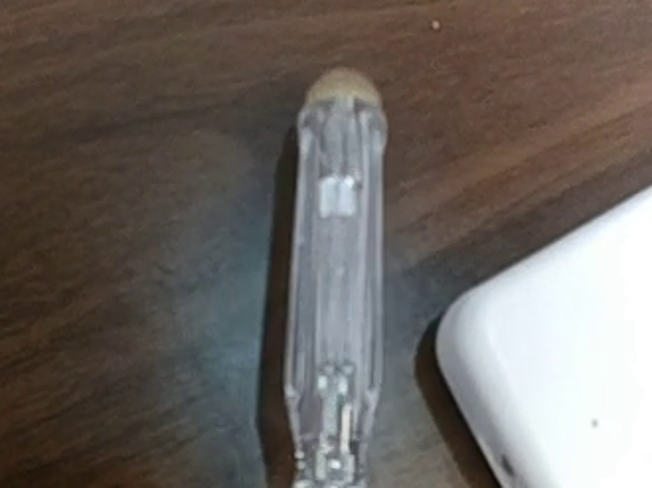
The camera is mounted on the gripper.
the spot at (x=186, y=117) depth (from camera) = 11.8 centimeters.
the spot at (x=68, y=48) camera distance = 11.9 centimeters.
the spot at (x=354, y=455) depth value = 8.4 centimeters.
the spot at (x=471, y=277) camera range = 11.7 centimeters.
